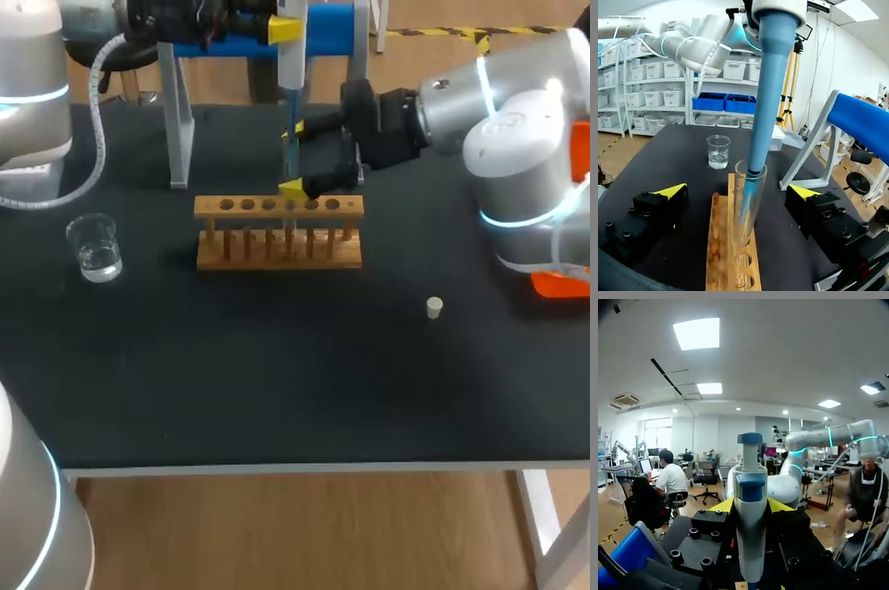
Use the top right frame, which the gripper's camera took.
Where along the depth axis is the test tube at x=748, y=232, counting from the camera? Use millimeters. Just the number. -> 119
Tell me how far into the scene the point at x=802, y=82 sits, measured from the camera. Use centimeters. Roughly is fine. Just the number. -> 212
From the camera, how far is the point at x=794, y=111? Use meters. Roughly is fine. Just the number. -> 2.38
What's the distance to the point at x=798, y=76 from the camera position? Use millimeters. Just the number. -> 2066
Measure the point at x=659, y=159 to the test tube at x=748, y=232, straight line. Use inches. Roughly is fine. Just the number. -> 15
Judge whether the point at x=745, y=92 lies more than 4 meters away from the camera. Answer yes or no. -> no
